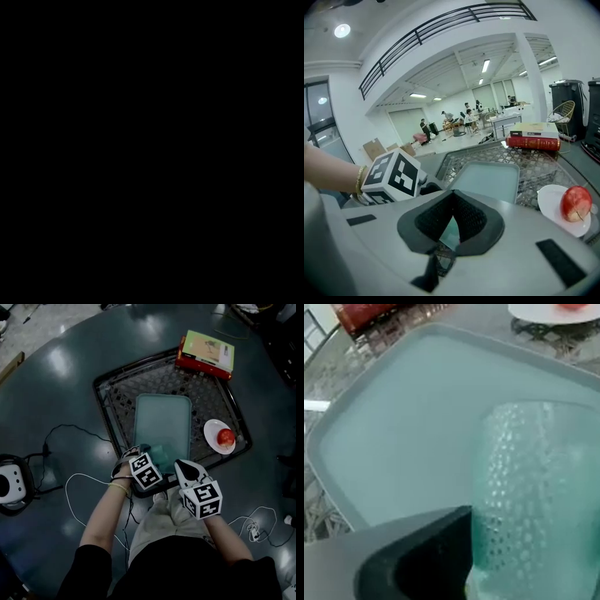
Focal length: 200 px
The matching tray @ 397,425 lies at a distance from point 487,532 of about 180 millimetres.
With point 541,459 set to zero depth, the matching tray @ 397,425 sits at 166 millimetres.
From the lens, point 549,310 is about 222 millimetres away.
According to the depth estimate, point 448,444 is 196 millimetres from the camera.
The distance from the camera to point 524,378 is 194 millimetres.
